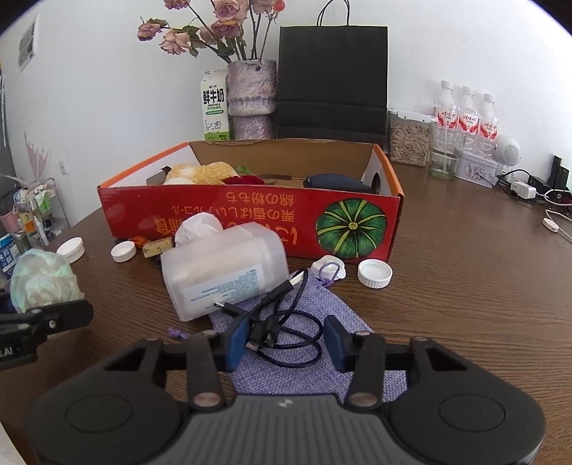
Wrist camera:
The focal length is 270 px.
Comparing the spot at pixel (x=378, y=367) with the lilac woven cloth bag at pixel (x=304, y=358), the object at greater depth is the lilac woven cloth bag at pixel (x=304, y=358).
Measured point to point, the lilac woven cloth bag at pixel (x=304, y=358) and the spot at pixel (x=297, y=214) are 5 inches apart.
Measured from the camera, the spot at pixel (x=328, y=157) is 16 inches away.
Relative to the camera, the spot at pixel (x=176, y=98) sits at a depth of 28 inches.
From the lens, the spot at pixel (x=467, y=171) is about 19 inches away.
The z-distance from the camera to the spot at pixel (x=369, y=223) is 8 inches.
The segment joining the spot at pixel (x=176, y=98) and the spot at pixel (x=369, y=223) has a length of 33 inches.
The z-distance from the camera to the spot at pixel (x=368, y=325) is 7 inches.
